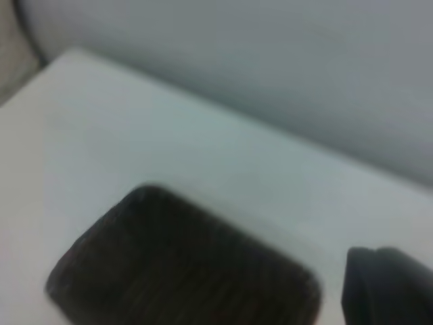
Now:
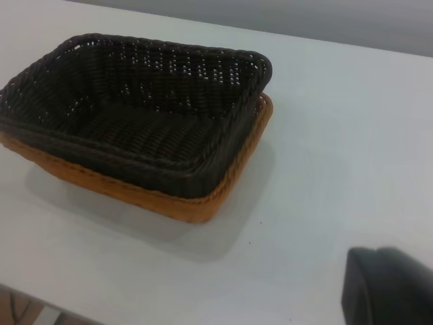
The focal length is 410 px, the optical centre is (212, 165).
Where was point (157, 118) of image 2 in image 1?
[217, 282]
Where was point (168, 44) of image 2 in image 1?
[234, 230]
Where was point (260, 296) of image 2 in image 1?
out of view
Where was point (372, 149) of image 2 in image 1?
out of view
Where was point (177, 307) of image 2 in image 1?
out of view
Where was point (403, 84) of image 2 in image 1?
out of view
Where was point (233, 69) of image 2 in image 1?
[296, 279]
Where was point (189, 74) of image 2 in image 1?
[253, 261]
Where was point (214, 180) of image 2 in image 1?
out of view
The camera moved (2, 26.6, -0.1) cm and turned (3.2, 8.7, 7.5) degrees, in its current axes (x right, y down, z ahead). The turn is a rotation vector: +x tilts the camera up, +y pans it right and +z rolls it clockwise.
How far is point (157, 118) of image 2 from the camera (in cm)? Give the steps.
Match in image 1: (217, 282)
Lens distortion: small
Without the rotation = (217, 282) rotated by (-3.2, -8.7, -7.5) degrees = (171, 310)
Parallax in y = 310 - 118 = 192 px
Pixels from centre = 310 - 165 = 145 px
Depth = (focal length · move down - pixels from centre · move ahead) / parallax = (410 · 26.6 - 145 · (-0.1)) / 192 = (10906 - (-14.5)) / 192 = 10920.5 / 192 = 56.9 cm
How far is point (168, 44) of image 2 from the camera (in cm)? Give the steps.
Match in image 1: (234, 230)
Lens distortion: small
Without the rotation = (234, 230) rotated by (-3.2, -8.7, -7.5) degrees = (182, 254)
Parallax in y = 254 - 44 = 210 px
Pixels from centre = 254 - 165 = 89 px
Depth = (focal length · move down - pixels from centre · move ahead) / parallax = (410 · 26.6 - 89 · (-0.1)) / 210 = (10906 - (-8.9)) / 210 = 10914.9 / 210 = 52.0 cm
